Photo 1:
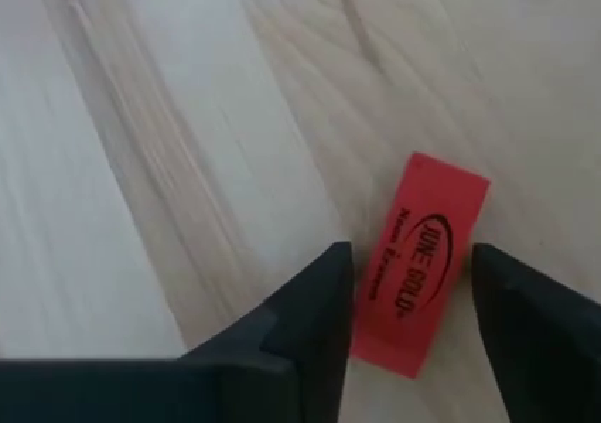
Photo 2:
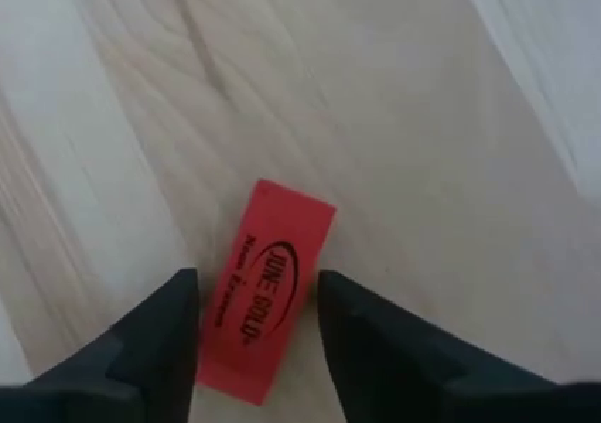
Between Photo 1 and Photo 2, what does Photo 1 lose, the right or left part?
right
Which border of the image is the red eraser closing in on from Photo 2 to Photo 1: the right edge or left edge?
right edge
